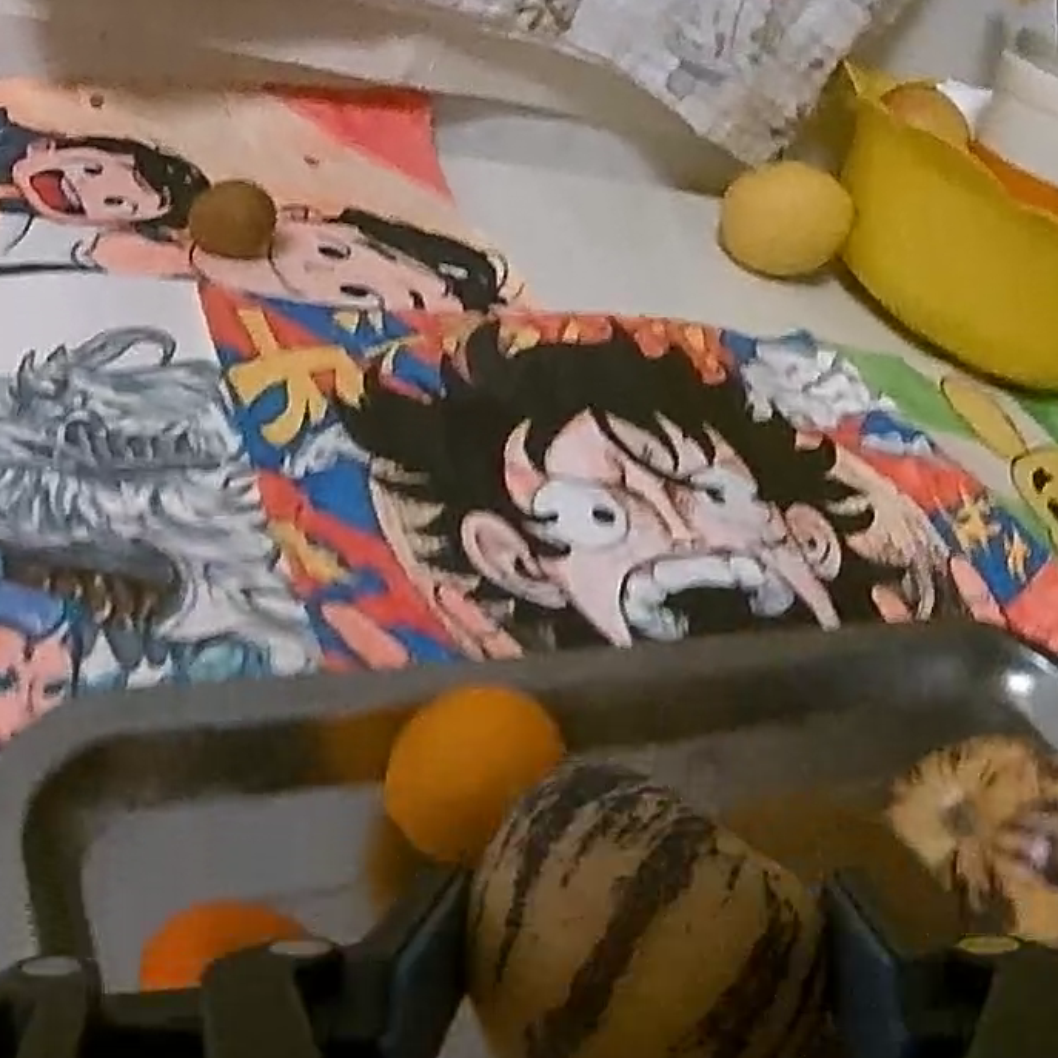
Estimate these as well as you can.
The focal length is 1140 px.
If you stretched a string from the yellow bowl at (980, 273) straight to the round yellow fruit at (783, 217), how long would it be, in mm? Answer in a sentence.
As the crow flies, the yellow bowl at (980, 273) to the round yellow fruit at (783, 217) is 95 millimetres.

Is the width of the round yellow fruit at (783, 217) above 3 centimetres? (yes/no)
yes

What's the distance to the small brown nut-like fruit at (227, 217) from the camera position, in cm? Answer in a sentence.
The small brown nut-like fruit at (227, 217) sits 34.8 centimetres from the camera.

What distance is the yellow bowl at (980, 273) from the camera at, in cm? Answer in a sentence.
The yellow bowl at (980, 273) is at a depth of 49.0 centimetres.

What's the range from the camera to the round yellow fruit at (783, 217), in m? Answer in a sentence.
The estimated depth of the round yellow fruit at (783, 217) from the camera is 0.506 metres.

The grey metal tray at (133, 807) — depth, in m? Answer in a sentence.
In camera coordinates, the grey metal tray at (133, 807) has a depth of 0.198 metres.

